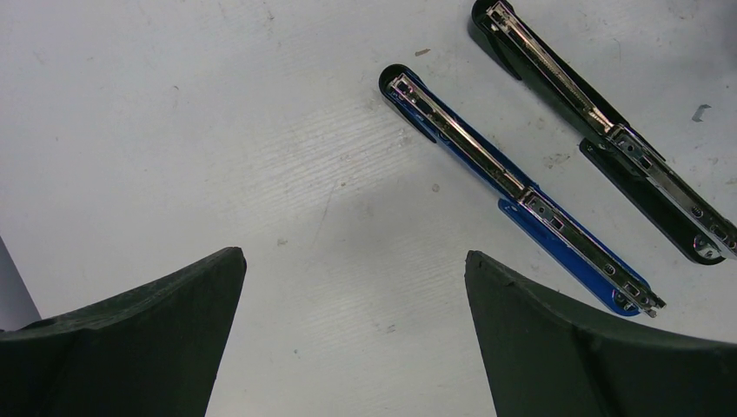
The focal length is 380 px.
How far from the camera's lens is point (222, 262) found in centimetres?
12.5

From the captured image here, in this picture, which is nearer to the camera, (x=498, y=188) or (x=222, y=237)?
(x=498, y=188)

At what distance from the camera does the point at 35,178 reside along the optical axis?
0.319 meters

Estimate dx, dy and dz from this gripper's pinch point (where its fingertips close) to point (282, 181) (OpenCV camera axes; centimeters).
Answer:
(-6.5, -4.4, 16.6)

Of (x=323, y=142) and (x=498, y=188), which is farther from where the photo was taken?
(x=323, y=142)

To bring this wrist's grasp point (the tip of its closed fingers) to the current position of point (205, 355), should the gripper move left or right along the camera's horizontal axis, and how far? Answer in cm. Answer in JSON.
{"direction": "left", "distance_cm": 4.4}

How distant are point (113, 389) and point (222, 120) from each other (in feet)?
0.892

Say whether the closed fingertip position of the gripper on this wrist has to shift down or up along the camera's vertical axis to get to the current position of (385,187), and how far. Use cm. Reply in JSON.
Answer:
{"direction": "up", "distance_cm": 3.9}

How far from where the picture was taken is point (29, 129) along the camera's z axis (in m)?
0.314

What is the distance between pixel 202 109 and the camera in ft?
1.017

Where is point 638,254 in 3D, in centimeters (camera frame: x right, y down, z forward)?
(23.1, 3.5, 31.6)

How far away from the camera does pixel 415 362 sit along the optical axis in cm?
33.1

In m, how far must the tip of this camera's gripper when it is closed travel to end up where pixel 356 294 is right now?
0.184

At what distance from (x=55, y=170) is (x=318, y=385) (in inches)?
11.57

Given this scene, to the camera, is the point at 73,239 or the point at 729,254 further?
the point at 73,239

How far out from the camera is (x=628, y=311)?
1.028 ft

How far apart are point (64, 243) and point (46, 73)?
144mm

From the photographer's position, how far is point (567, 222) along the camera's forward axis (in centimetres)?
28.7

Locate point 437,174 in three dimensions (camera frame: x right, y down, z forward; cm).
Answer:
(5.9, -3.2, 31.2)

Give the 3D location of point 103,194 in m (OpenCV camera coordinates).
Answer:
(-0.225, -0.016, 0.319)

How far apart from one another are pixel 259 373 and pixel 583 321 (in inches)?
12.50

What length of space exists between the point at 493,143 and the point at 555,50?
0.088m

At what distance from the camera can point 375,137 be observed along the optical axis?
0.310m

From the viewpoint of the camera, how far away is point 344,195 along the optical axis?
1.037ft

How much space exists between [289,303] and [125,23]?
0.268m
